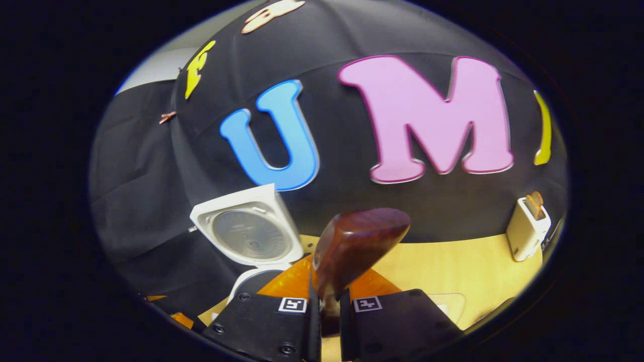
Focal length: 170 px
the spoon handle @ (352, 246) to the spot at (212, 237) straight line (m): 0.386
camera range to the spot at (412, 133) (m): 0.260
line length the spot at (389, 211) to the spot at (226, 118) (m): 0.451
the spoon handle @ (352, 246) distance from viewpoint (m): 0.054
camera distance difference the spot at (340, 208) vs the spot at (389, 211) (m): 0.383
the spot at (294, 73) camera depth (m): 0.247
the spot at (305, 261) vs the spot at (226, 118) nearer camera: spot at (305, 261)
the spot at (212, 237) camera depth (m): 0.299
